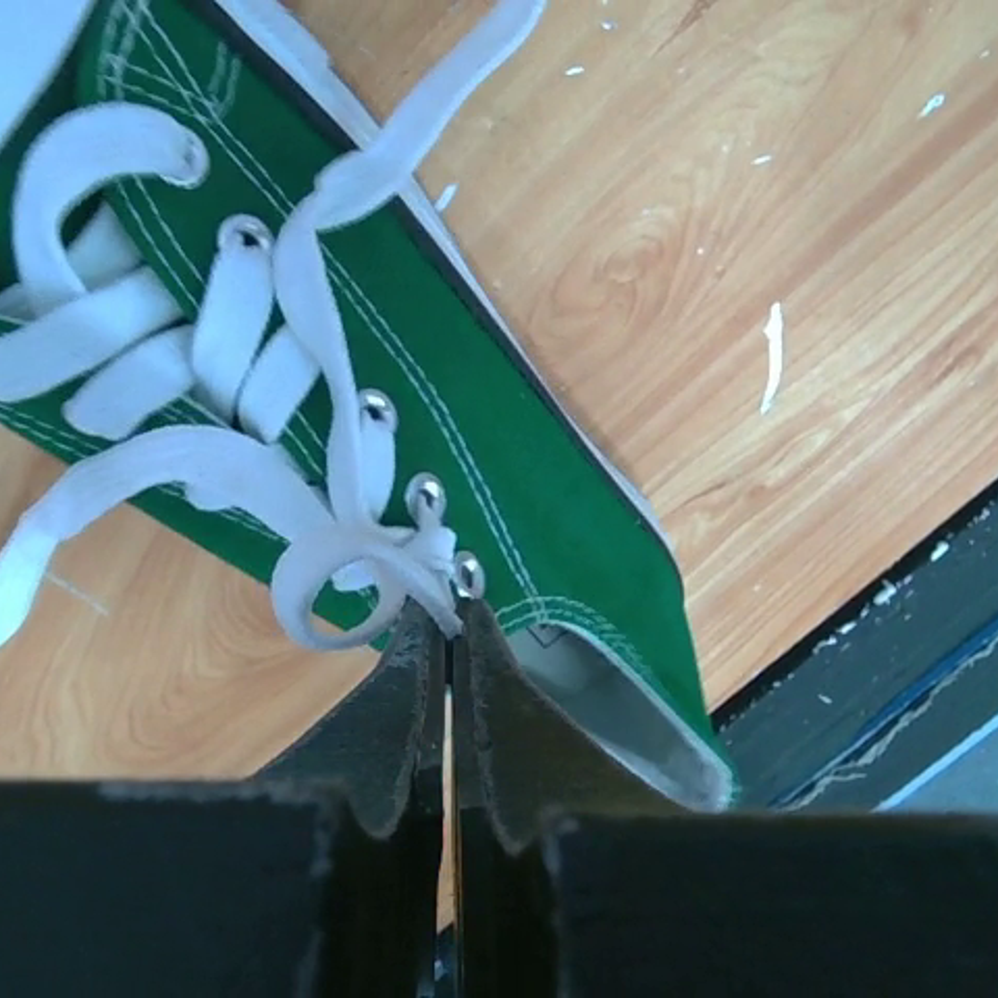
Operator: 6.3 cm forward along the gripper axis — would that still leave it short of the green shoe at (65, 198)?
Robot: no
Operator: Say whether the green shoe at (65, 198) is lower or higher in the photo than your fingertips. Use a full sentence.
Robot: In the photo, the green shoe at (65, 198) appears higher than the fingertips.
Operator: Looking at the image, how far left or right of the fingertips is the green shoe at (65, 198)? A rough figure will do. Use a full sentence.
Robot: To be in line with the green shoe at (65, 198), the fingertips should slide 6 cm to the left.
